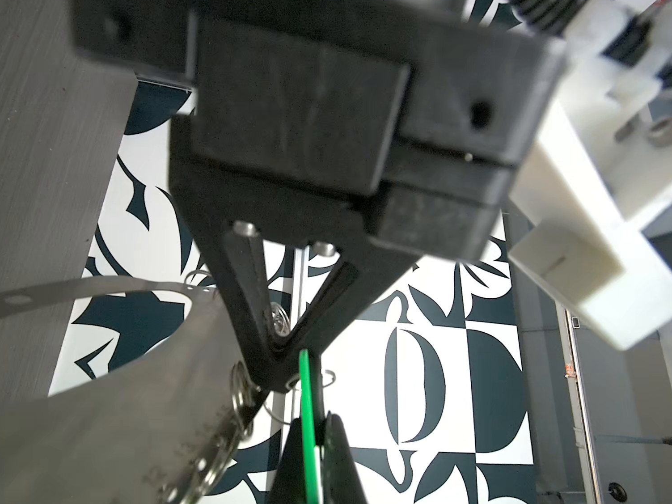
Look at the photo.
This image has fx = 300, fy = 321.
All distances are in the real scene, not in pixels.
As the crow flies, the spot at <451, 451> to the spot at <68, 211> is 82.6cm.
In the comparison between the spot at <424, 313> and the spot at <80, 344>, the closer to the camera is the spot at <80, 344>.
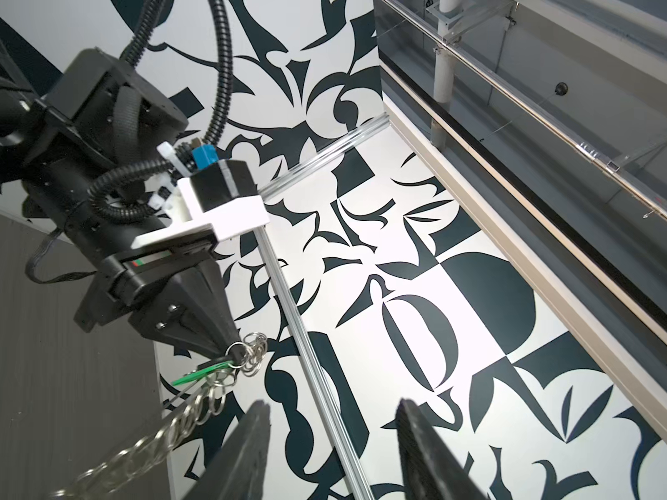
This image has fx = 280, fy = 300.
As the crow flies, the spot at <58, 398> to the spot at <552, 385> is 95.8cm.
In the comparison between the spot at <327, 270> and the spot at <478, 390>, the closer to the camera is the spot at <478, 390>.
